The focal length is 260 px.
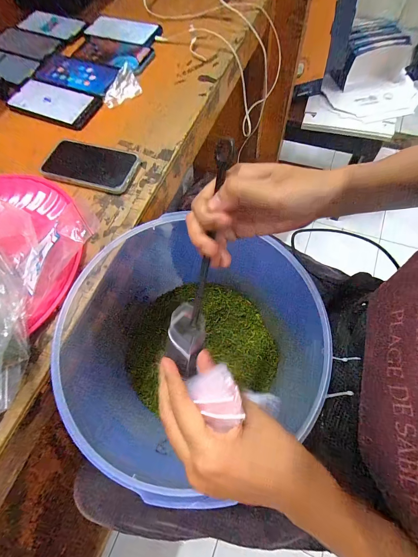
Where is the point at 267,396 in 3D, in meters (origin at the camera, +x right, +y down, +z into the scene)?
(0.049, 0.098, 0.215)

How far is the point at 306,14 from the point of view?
631mm

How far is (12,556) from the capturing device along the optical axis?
2.166 feet

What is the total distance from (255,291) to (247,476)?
11.85 inches

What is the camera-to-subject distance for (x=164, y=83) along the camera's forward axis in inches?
18.18

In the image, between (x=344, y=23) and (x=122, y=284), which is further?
(x=344, y=23)

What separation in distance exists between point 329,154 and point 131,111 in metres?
0.808

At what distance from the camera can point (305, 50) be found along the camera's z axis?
0.753 metres

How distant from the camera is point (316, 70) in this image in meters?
0.852

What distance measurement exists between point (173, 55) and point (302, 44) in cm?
47.6

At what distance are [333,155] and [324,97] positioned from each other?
194 mm

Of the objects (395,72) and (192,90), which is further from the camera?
(395,72)

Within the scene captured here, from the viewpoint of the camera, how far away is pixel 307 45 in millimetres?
738

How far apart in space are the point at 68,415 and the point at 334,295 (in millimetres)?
367

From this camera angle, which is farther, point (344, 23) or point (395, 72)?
point (395, 72)

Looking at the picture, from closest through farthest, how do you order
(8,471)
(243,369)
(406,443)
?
(406,443)
(8,471)
(243,369)

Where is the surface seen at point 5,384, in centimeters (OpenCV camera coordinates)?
(-20.0, 10.4, 25.3)

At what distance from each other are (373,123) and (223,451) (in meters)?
1.031

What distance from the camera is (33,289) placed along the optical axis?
308 mm

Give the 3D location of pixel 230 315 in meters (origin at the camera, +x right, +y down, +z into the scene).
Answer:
(0.040, 0.068, 0.471)

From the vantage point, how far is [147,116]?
443mm

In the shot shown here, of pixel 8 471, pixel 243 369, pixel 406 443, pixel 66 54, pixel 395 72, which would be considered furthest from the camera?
pixel 395 72

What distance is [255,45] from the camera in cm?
54.0
